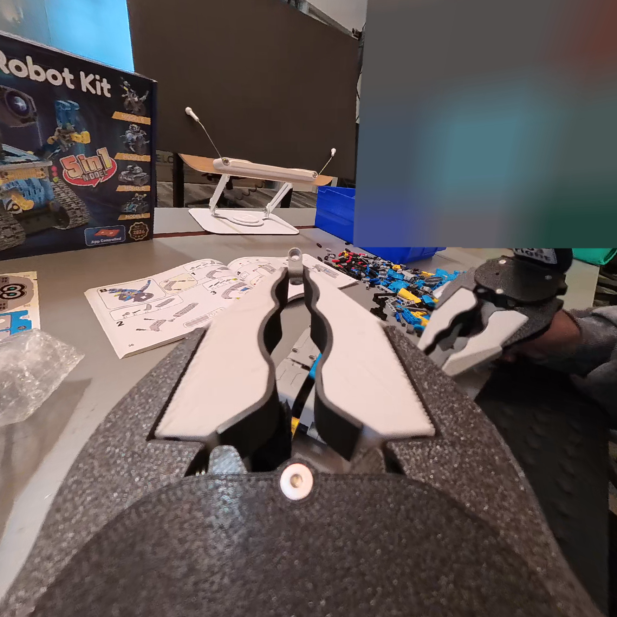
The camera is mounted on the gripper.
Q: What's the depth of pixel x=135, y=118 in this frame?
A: Its depth is about 350 mm.
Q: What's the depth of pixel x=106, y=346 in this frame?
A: Its depth is about 253 mm.
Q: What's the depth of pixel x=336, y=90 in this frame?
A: Its depth is about 586 mm.
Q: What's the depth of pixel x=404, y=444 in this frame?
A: Its depth is about 63 mm.
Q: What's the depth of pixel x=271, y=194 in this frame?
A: Its depth is about 4328 mm.
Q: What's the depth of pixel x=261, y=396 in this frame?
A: Its depth is about 72 mm.
